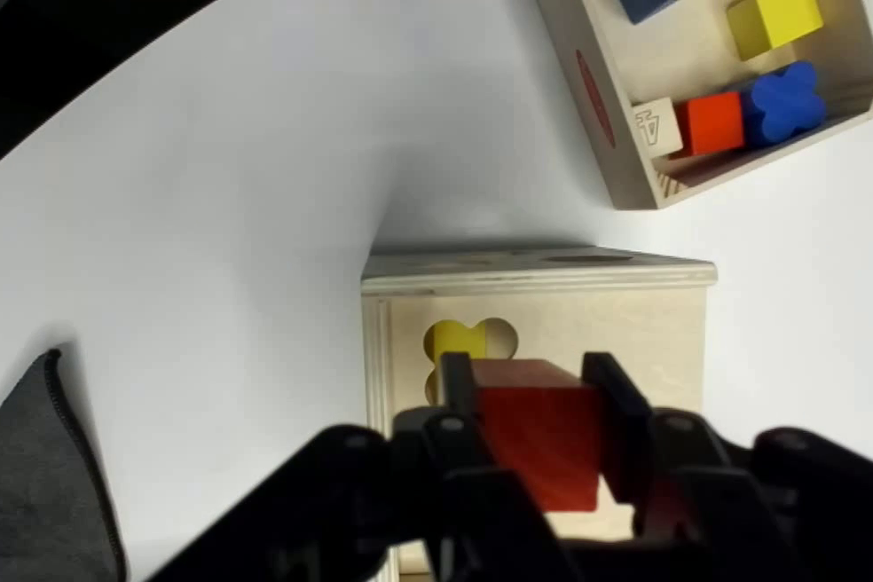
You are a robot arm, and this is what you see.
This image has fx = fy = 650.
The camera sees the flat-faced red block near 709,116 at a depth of 34.8 cm.
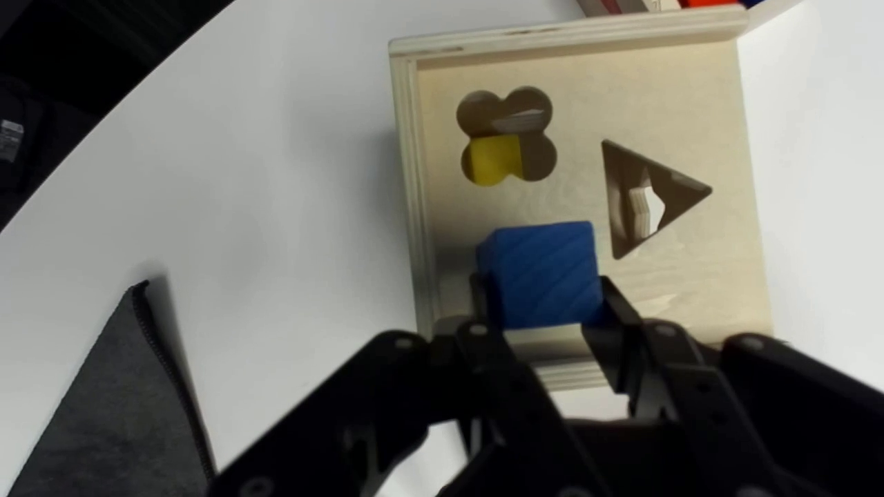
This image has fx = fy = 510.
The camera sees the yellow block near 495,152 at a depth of 20.5 cm.
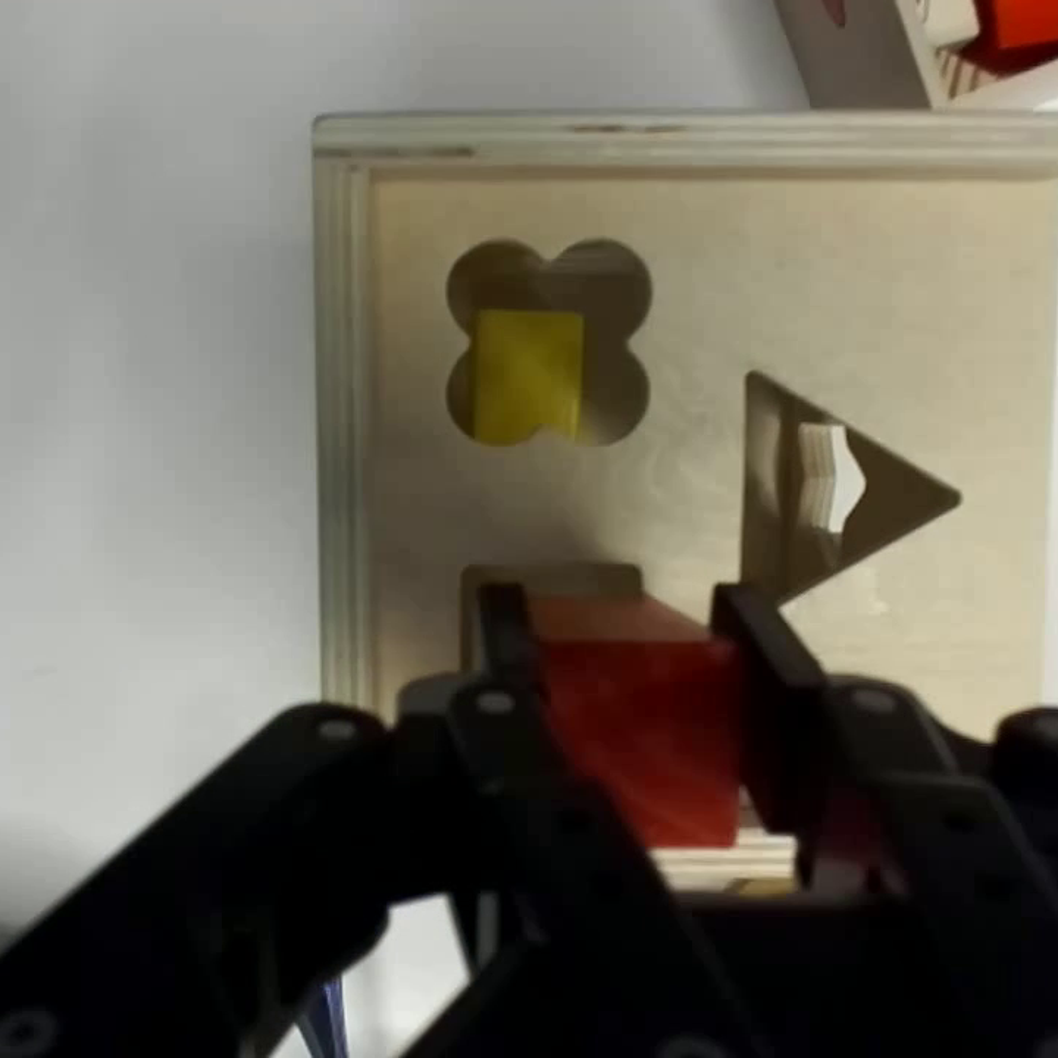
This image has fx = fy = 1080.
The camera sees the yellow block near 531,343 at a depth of 20.0 cm.
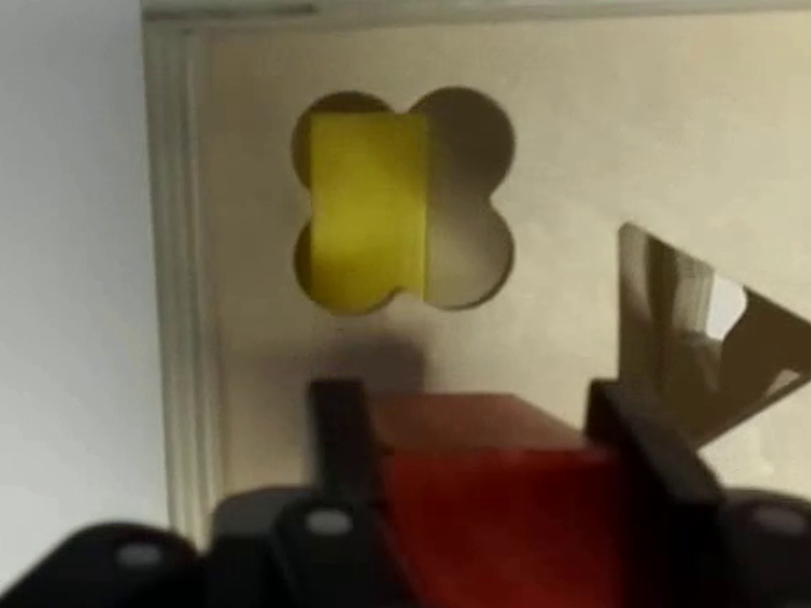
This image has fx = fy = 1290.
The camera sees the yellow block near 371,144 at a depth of 21.6 cm.
